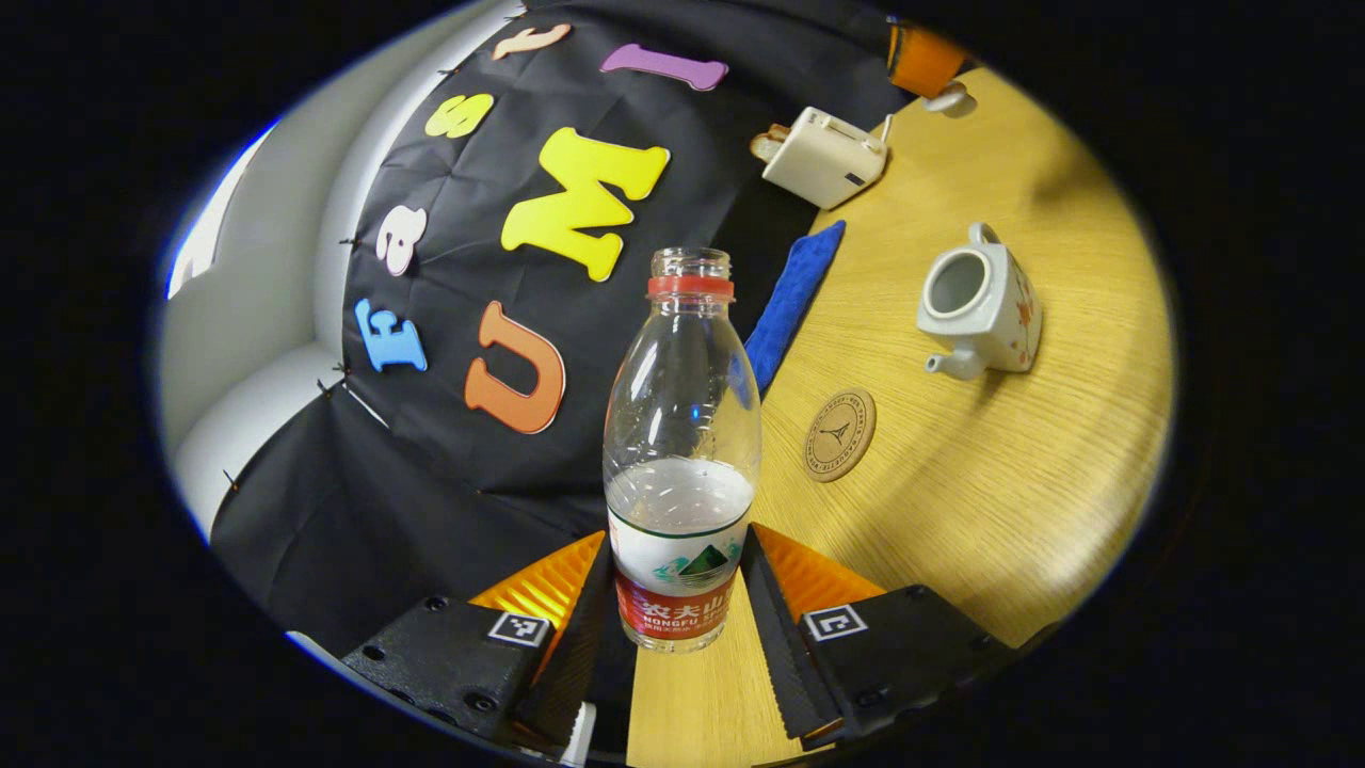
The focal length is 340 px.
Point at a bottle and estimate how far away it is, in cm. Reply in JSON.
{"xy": [685, 428], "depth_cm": 10.4}
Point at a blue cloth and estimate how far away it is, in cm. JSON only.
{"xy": [770, 348], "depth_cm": 52.0}
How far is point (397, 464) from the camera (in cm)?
72.3
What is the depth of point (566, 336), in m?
0.681
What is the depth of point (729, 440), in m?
0.107
